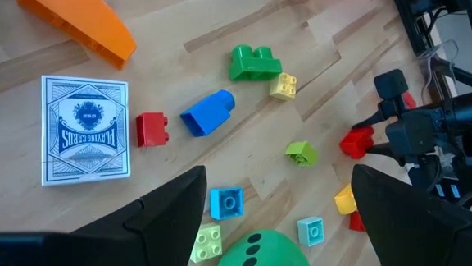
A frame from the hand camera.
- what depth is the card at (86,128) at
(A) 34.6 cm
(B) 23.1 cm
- (B) 23.1 cm
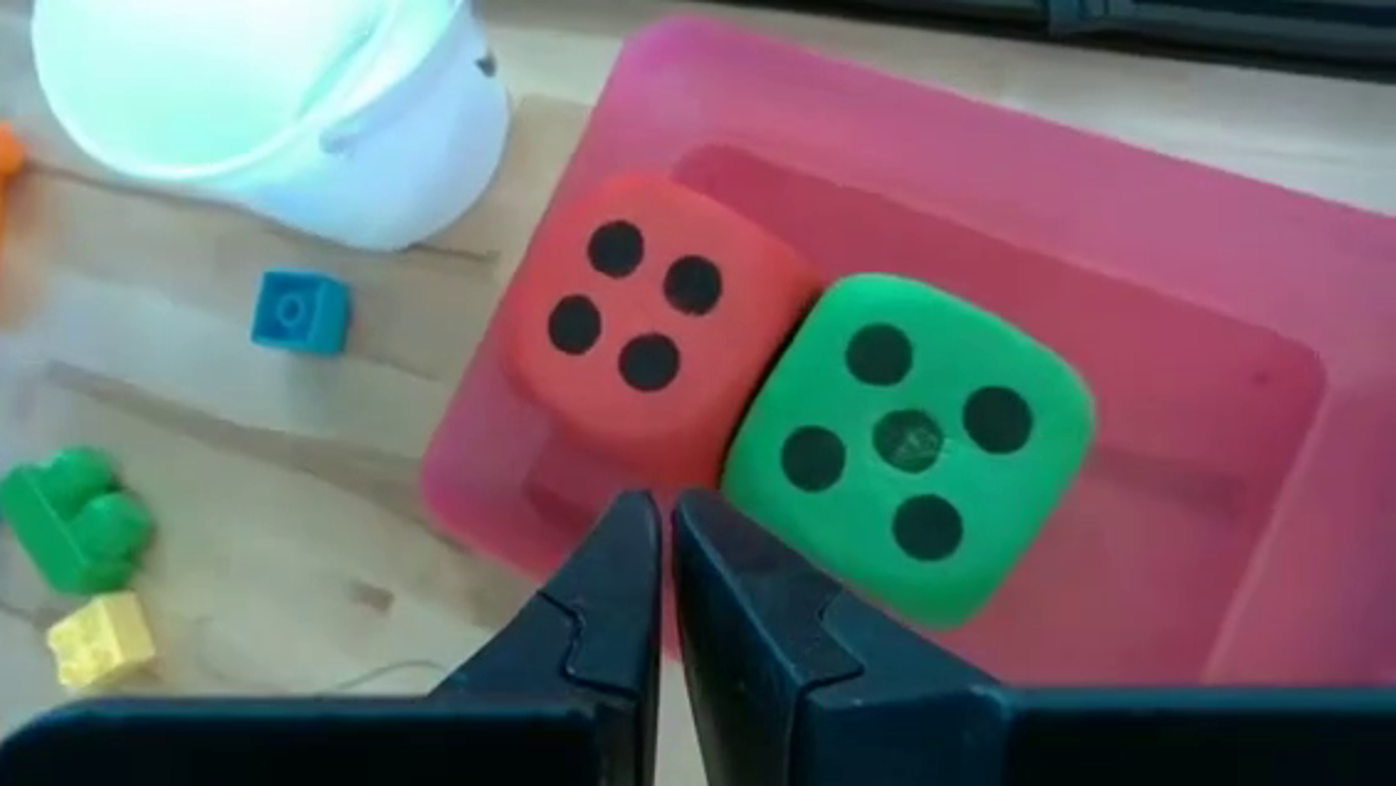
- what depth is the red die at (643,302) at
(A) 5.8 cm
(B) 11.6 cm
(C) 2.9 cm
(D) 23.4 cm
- (D) 23.4 cm
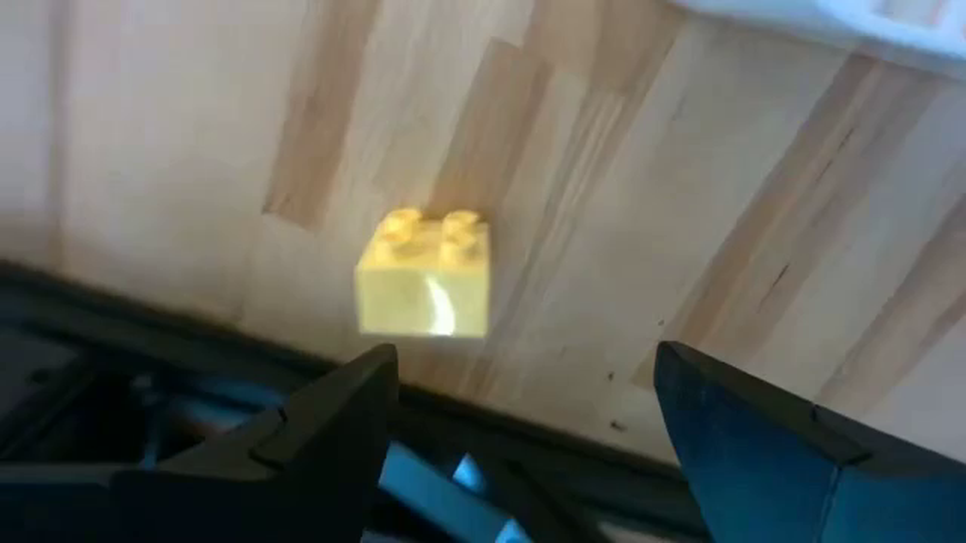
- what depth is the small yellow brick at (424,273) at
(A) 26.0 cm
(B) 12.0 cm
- (B) 12.0 cm
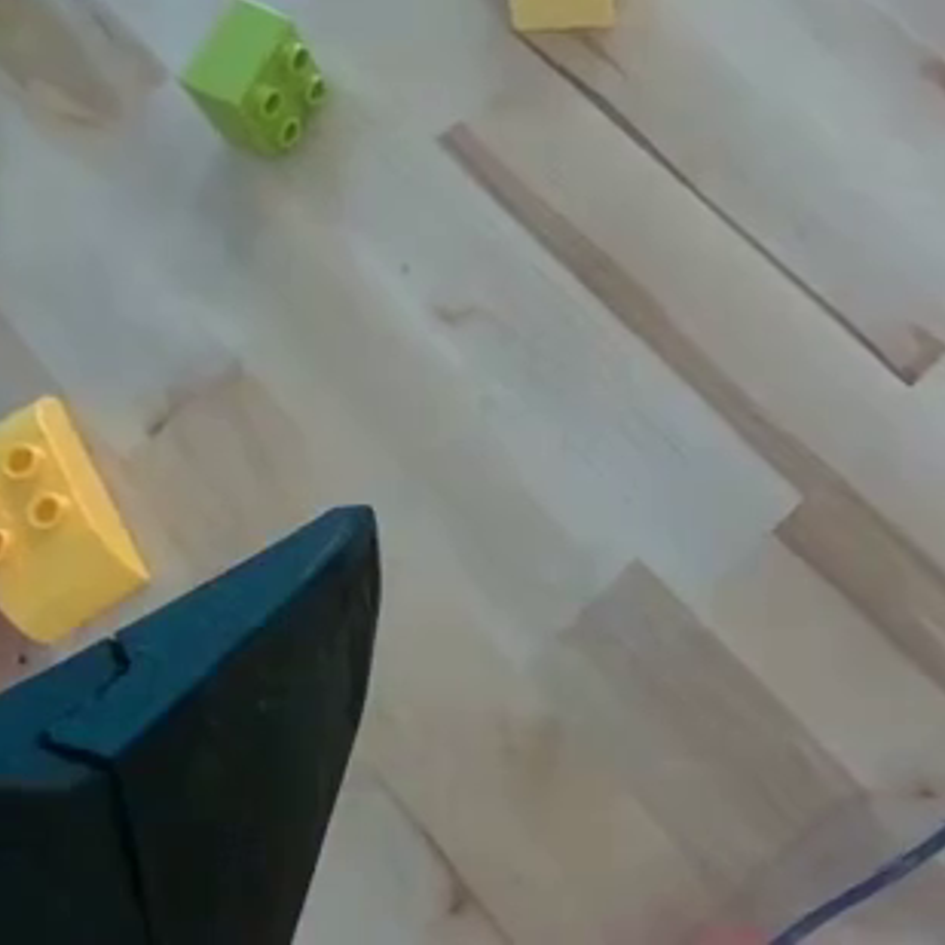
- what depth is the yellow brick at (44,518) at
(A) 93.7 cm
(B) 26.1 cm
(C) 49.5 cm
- (B) 26.1 cm
